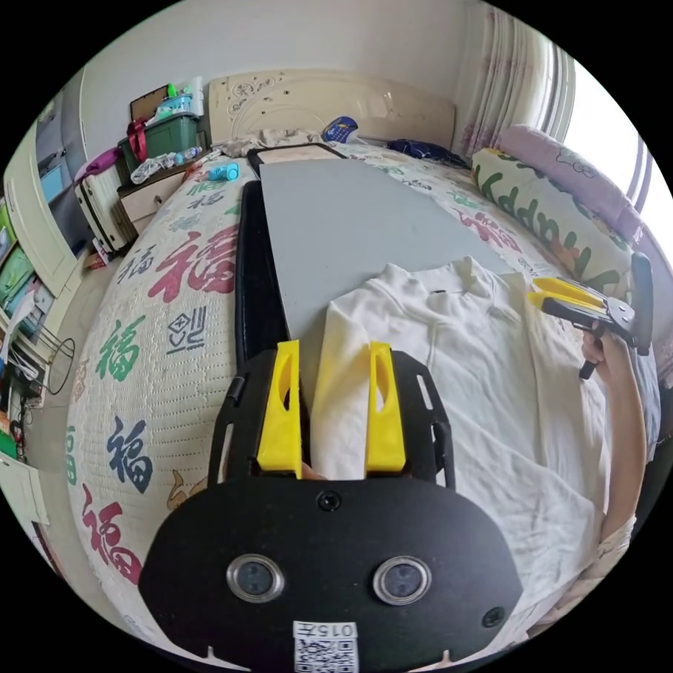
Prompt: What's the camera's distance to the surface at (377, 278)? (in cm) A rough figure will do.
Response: 39

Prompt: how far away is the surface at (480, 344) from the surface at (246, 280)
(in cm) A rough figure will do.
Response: 48

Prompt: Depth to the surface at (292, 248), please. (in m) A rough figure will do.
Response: 0.46

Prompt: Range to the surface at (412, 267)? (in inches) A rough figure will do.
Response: 18

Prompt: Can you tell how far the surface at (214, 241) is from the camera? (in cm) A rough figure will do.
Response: 51

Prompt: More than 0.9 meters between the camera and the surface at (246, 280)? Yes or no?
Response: no

